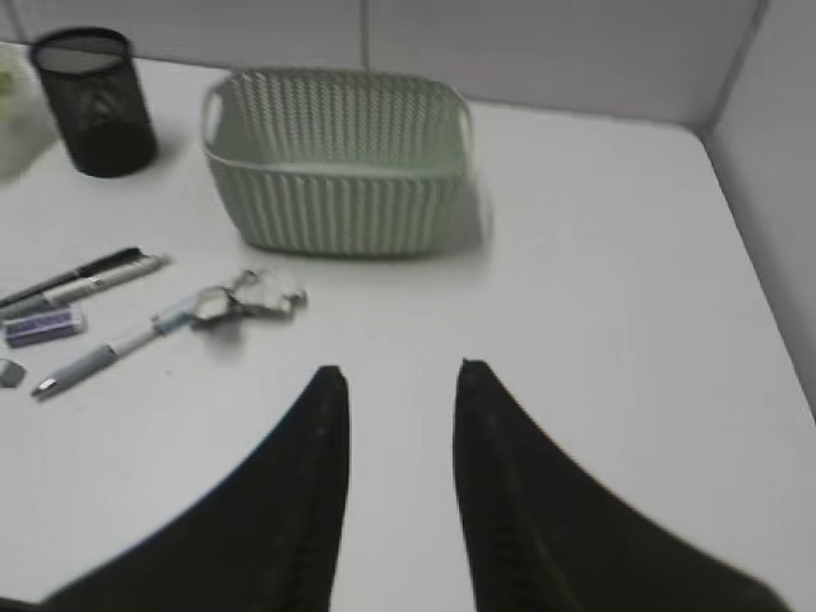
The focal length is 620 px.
Can you confirm the spot seen at (262, 296) lies to the right of the end effector? (yes/no) No
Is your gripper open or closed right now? My gripper is open, with a gap between its two dark fingers.
How far is it, along the gripper's heading, from the fingertips to the spot seen at (262, 296)? A rough figure will do. Answer in a sentence. Counting only the direction the gripper points, the spot seen at (262, 296) is ahead of the jaw tips by 0.32 metres.
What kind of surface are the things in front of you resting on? They are resting on a plain white tabletop.
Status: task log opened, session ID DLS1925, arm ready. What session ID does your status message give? Session ID DLS1925
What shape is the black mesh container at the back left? It is roughly cylindrical, like a cup with an open top.
